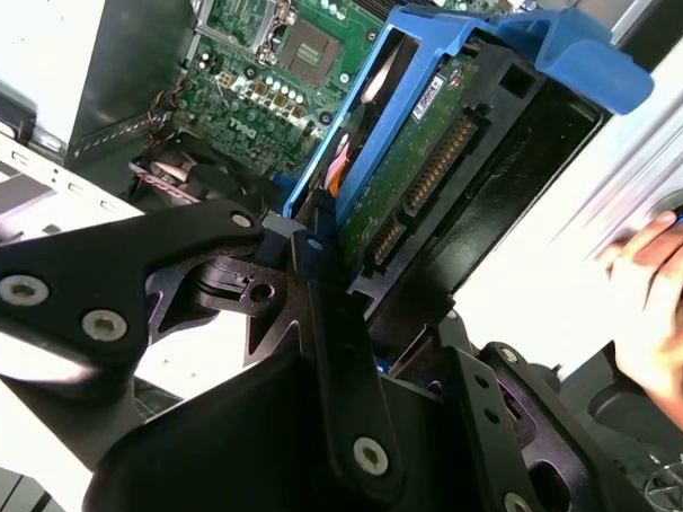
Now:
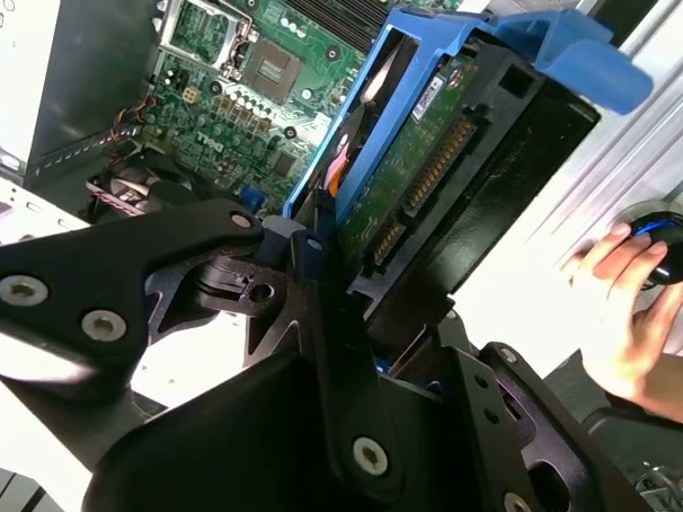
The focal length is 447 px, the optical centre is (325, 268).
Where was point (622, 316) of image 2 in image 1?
[667, 305]
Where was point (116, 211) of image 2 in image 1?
[159, 193]
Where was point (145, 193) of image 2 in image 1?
[183, 177]
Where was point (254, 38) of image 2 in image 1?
[292, 21]
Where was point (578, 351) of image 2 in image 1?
[611, 343]
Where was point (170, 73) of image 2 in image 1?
[205, 57]
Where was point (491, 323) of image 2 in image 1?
[523, 314]
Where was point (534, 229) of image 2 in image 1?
[571, 218]
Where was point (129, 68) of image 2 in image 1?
[165, 50]
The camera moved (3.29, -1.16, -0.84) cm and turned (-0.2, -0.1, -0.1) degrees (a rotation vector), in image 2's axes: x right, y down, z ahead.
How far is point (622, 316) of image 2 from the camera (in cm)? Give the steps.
Match in image 1: (667, 305)
Lens distortion: small
Without the rotation = (667, 305) rotated by (0.2, 0.1, 0.1) degrees = (668, 304)
Parallax in x = 668 − 622 = 46 px
Pixels from centre = 668 − 325 = 343 px
Depth = (focal length × move right − pixels from centre × move ahead) / parallax = (447 × 3.29 − 343 × (-0.84)) / 46 = (1470.63 − (-288.12)) / 46 = 1758.75 / 46 = 38.2 cm
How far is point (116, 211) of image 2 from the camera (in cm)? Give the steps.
Match in image 1: (159, 193)
Lens distortion: small
Without the rotation = (159, 193) rotated by (0.2, 0.1, 0.1) degrees = (160, 191)
Parallax in x = 160 − 116 = 44 px
Pixels from centre = 160 − 325 = -165 px
Depth = (focal length × move right − pixels from centre × move ahead) / parallax = (447 × 3.29 − (-165) × (-0.84)) / 44 = (1470.63 − 138.6) / 44 = 1332.03 / 44 = 30.3 cm
